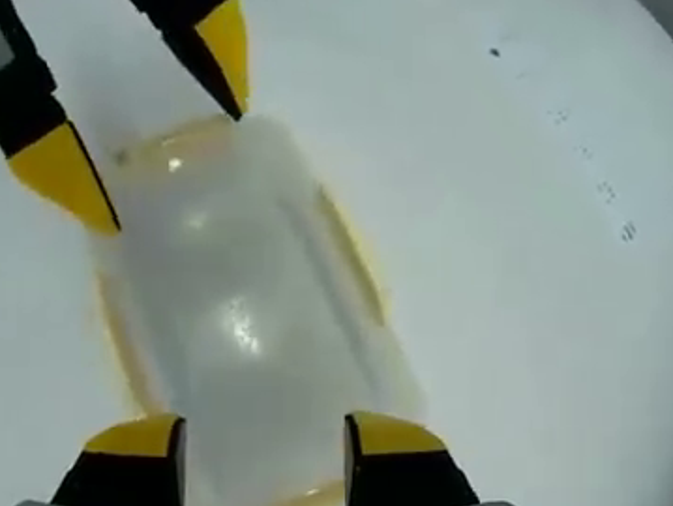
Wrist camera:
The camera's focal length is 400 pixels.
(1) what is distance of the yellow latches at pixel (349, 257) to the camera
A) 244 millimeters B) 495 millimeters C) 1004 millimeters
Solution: A
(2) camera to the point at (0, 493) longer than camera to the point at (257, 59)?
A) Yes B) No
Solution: B
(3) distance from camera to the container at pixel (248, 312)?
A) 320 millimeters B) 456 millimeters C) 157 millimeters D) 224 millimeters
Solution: D
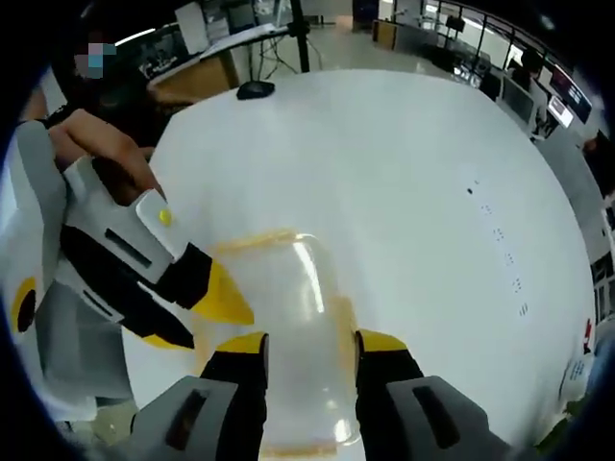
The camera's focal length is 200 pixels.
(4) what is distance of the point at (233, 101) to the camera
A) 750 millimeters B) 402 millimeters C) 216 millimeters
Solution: B
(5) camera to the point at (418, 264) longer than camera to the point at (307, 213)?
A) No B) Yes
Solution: A
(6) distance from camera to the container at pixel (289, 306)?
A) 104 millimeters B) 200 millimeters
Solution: B
